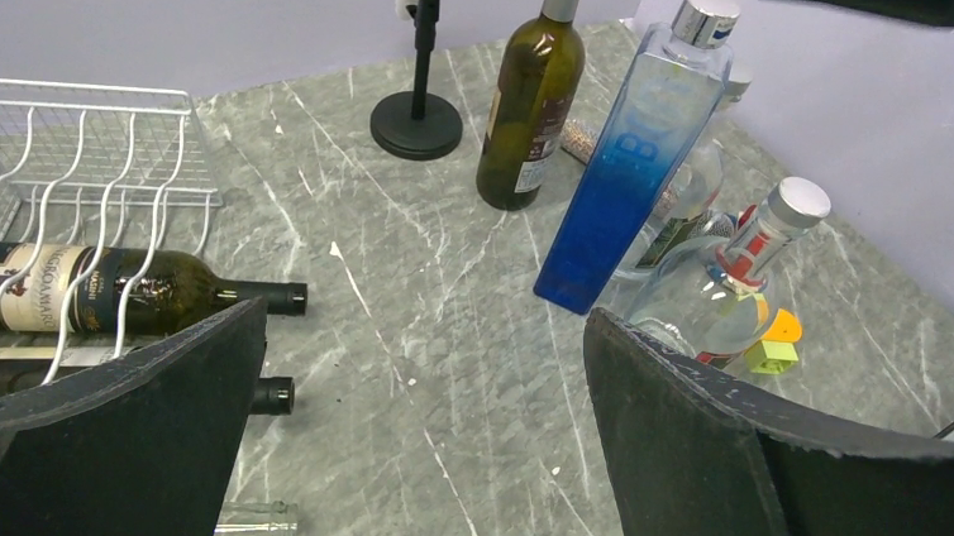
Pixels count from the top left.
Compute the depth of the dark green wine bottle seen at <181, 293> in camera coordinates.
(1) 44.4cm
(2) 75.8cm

(1)

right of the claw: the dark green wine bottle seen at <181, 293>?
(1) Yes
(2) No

(2)

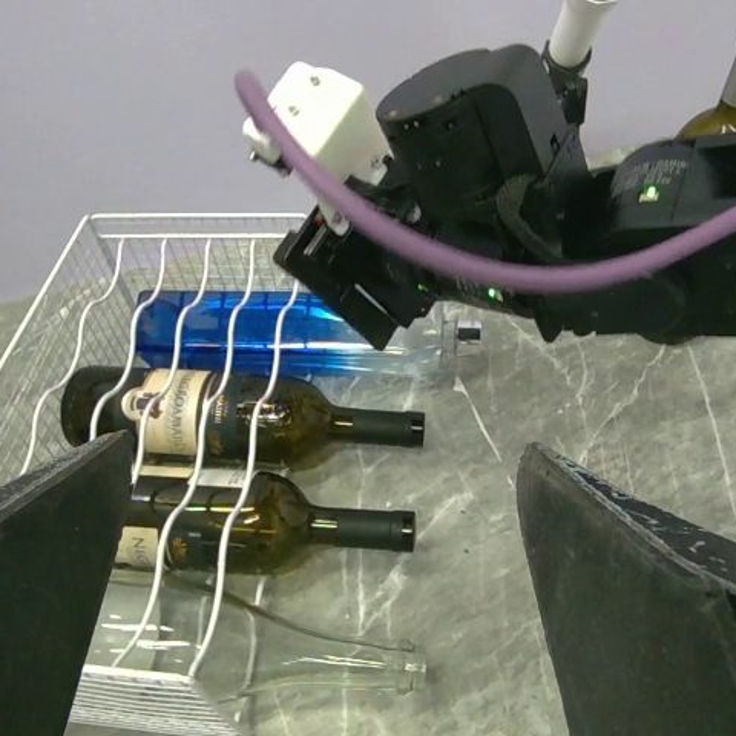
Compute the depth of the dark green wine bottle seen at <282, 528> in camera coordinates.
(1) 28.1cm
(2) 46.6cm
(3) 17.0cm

(2)

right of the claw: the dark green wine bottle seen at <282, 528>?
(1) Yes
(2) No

(2)

